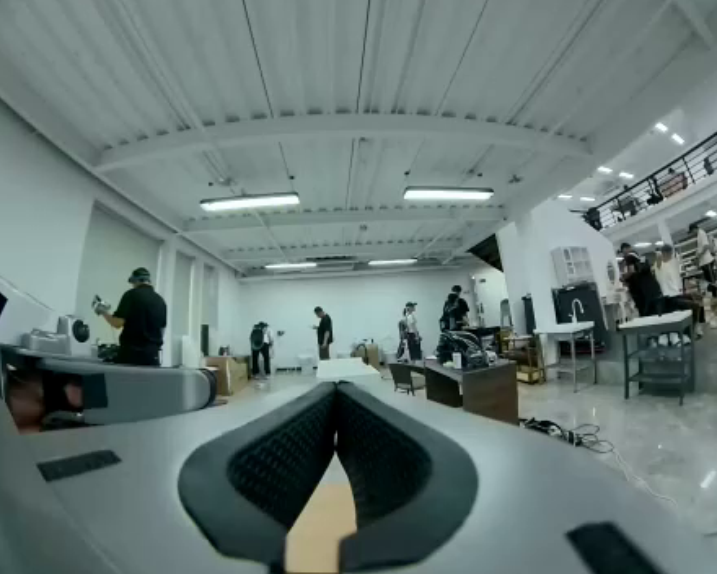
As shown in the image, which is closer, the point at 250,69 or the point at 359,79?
the point at 250,69

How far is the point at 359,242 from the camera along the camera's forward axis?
4.89m

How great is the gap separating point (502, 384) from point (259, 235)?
13.445 ft

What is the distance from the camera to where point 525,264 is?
363.6 centimetres

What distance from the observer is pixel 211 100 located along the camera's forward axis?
138.5 cm

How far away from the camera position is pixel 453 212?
382.2 cm

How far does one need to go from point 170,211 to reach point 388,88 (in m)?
3.28

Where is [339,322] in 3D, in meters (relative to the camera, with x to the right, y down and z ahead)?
(-0.382, 0.730, 5.052)

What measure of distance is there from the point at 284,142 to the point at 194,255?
3.01m

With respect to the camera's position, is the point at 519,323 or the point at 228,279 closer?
the point at 519,323

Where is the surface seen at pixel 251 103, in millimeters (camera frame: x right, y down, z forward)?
(-835, -1444, 1515)

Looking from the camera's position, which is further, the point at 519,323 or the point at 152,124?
the point at 519,323

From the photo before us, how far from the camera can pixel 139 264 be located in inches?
104.67

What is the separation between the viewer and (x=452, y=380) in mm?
2338

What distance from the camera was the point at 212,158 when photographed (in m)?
2.05

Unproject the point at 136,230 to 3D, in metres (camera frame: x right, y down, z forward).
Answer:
(-3.052, -0.704, 2.550)

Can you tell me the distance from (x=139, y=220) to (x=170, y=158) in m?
1.19

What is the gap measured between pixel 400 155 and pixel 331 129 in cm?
98.1

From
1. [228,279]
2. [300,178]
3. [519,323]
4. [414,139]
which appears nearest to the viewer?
[414,139]

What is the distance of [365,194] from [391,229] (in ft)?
4.39

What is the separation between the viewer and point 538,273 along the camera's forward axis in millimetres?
3465

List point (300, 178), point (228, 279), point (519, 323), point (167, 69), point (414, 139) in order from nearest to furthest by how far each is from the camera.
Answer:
1. point (167, 69)
2. point (414, 139)
3. point (300, 178)
4. point (519, 323)
5. point (228, 279)

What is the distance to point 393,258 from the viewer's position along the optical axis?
4.95 metres
